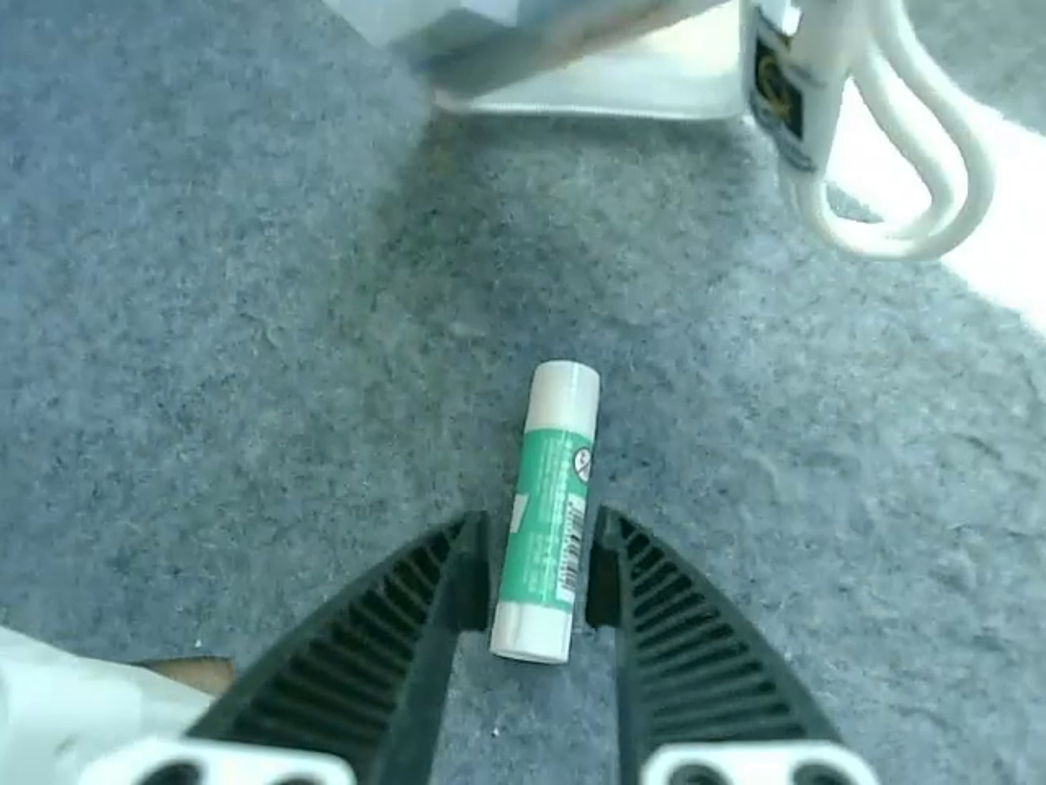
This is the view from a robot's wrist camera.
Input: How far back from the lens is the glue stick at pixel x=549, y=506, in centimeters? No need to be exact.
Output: 19 cm
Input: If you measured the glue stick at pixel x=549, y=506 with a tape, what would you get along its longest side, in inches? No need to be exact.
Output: 3 in
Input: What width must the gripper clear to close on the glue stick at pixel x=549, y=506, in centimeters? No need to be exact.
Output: 2 cm
